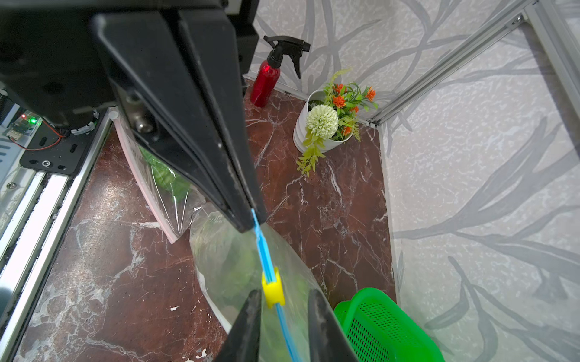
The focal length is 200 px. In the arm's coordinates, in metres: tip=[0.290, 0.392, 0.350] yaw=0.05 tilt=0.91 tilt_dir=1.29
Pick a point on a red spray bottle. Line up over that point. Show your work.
Red spray bottle: pixel (291, 47)
Where the gripper would land: (215, 276)
Gap right in the picture: about 0.077 m
Gap up in the picture: about 0.396 m
Picture right, in the arm's axes = (cos(yaw), sin(yaw)) = (cos(0.05), sin(0.05)) = (0.999, 0.050)
Picture up, in the arm's axes = (-sin(yaw), cos(yaw)) = (-0.050, 0.999)
Move = gap right * picture right + gap up * picture up = 0.077 * (0.999, 0.050) + 0.396 * (-0.050, 0.999) = (0.057, 0.399) m
Target = tip + move = (0.290, 0.392) + (0.057, 0.399) = (0.347, 0.791) m
Length of the move = sqrt(0.057^2 + 0.399^2) = 0.403 m
Lined up before moving (within 0.02 m)? 0.403 >= 0.02, so no
